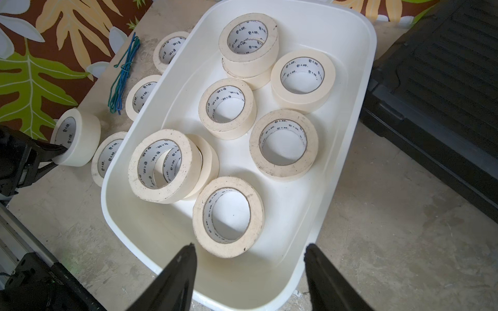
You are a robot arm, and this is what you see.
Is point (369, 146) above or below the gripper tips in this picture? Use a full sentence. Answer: Point (369, 146) appears above the gripper tips in the picture.
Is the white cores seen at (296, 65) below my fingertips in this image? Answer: No.
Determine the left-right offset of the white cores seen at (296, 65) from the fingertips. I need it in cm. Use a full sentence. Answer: Lining my fingers up with the white cores seen at (296, 65) takes a sideways move of 9.8 cm to the right.
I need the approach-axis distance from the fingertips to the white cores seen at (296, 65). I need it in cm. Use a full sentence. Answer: The approach-axis offset between the TCP and the white cores seen at (296, 65) is 33.7 cm.
